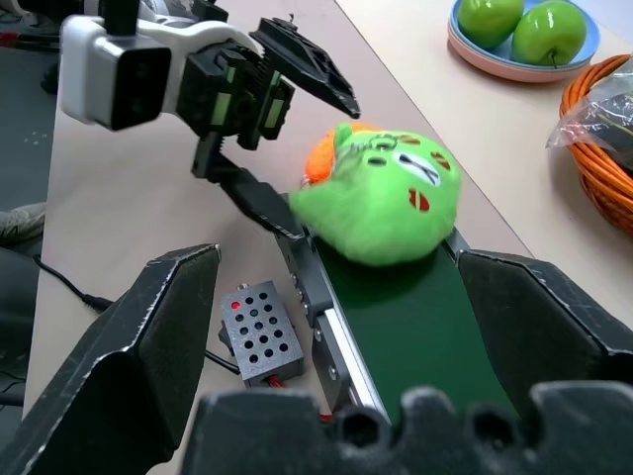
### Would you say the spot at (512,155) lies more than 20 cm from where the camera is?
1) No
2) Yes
2

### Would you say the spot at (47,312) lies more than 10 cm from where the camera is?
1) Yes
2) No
1

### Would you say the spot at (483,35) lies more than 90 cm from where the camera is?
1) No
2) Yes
1

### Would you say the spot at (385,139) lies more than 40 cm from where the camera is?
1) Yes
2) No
2

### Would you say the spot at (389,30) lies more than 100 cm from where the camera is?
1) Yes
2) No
2

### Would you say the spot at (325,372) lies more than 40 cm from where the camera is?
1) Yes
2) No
2

